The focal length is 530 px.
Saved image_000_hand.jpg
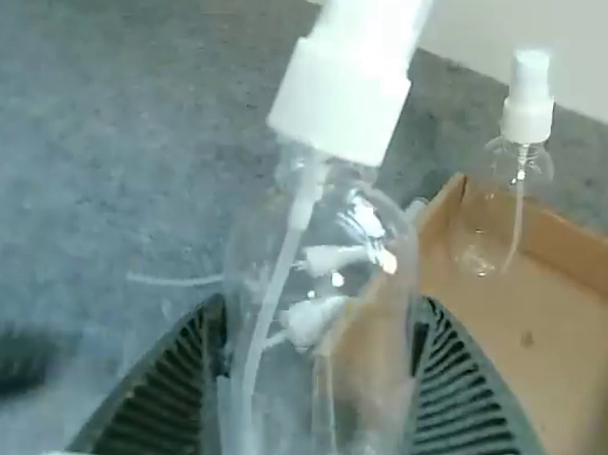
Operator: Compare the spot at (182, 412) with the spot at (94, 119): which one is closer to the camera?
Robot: the spot at (182, 412)
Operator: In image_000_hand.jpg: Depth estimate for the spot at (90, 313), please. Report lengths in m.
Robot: 0.33 m
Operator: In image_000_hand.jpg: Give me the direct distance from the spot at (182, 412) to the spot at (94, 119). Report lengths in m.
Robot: 0.39 m
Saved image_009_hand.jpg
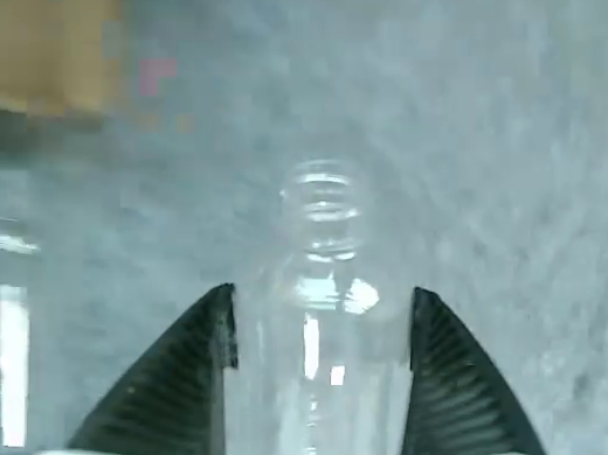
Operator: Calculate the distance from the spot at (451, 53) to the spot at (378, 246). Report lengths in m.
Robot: 0.09 m
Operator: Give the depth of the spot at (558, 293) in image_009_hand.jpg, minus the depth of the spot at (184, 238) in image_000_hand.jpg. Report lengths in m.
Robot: -0.11 m
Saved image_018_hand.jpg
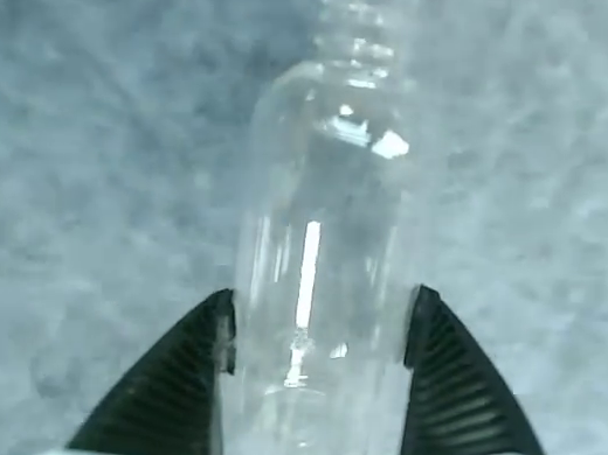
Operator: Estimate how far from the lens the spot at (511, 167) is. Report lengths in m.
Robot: 0.13 m
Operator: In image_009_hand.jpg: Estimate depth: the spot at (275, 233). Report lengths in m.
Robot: 0.23 m
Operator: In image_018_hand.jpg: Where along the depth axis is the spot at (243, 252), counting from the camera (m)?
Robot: 0.14 m
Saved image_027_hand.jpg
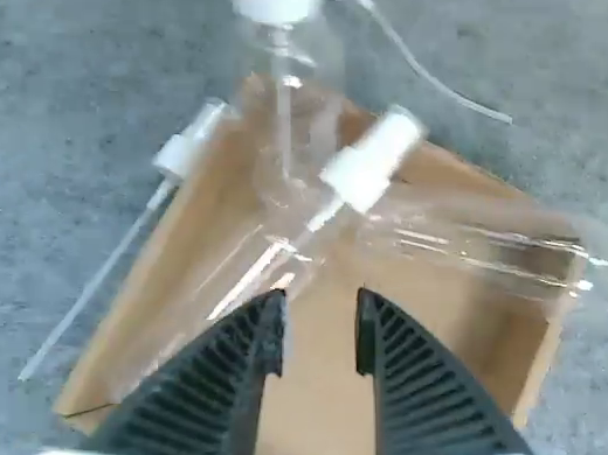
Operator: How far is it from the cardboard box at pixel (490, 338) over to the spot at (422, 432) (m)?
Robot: 0.17 m
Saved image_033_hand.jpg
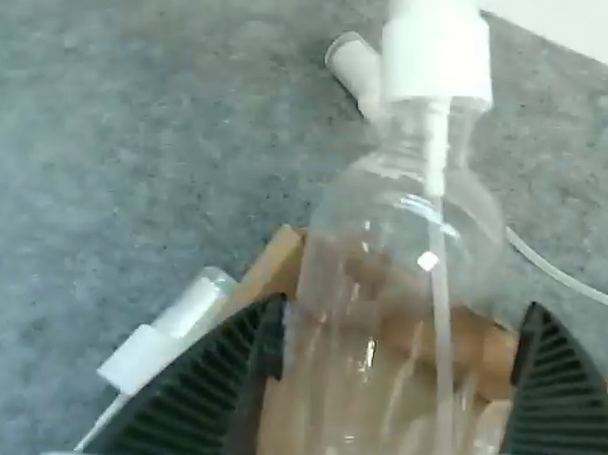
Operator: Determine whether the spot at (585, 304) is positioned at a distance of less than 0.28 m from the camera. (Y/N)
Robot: Y
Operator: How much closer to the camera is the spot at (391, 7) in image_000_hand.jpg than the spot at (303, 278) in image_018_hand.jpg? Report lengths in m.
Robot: 0.03 m
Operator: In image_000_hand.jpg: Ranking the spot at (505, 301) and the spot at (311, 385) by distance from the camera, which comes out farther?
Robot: the spot at (505, 301)
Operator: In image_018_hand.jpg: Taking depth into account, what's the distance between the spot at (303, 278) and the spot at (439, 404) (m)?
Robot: 0.05 m
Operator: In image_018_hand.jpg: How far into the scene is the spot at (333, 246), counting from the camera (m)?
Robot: 0.13 m
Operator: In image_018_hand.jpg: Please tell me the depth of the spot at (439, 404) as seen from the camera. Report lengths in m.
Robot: 0.09 m
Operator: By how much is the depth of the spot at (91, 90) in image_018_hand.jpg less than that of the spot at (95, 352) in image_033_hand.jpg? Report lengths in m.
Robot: 0.04 m
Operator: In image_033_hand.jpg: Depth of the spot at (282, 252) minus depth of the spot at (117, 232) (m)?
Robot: -0.04 m
